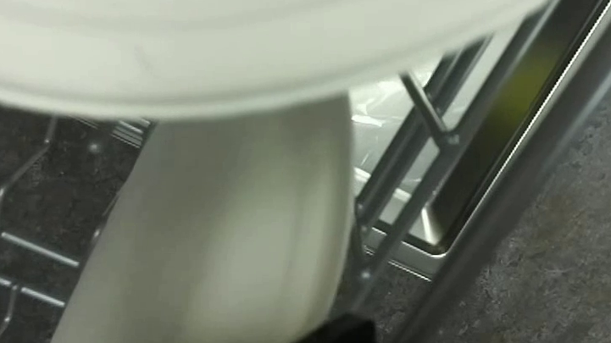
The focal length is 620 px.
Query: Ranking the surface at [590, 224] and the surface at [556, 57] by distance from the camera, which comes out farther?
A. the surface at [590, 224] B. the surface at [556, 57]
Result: A
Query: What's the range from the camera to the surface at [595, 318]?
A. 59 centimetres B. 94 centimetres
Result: B
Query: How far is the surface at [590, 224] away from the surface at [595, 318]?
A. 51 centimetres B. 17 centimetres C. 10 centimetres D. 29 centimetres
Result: B
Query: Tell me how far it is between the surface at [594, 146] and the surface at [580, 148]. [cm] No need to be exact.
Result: 2 centimetres
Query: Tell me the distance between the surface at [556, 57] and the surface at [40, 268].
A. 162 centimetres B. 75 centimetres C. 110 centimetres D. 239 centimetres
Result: B
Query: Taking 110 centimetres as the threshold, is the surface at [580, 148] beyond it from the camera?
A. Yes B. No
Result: B
